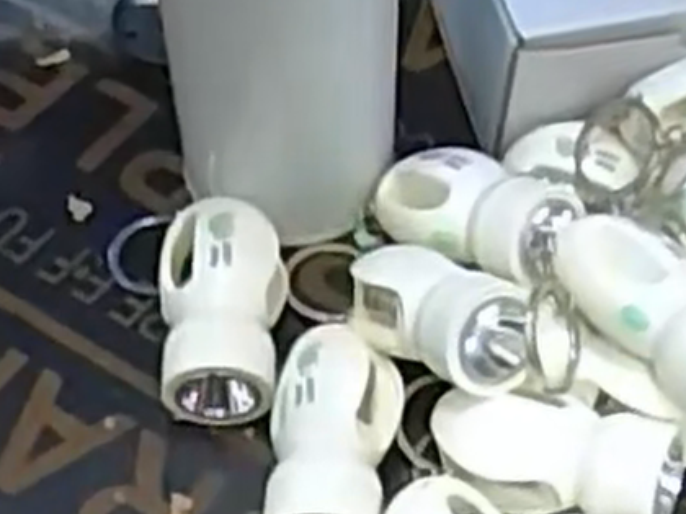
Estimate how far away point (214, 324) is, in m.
0.347
